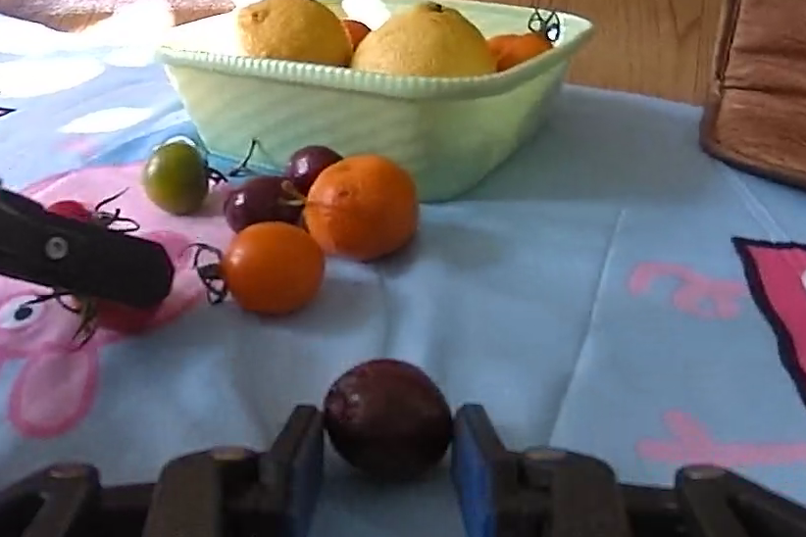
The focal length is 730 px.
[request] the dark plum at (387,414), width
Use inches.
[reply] 1 inch
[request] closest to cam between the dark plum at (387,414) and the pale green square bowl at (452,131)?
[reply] the dark plum
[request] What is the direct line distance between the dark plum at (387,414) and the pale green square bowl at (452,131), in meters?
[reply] 0.15 meters
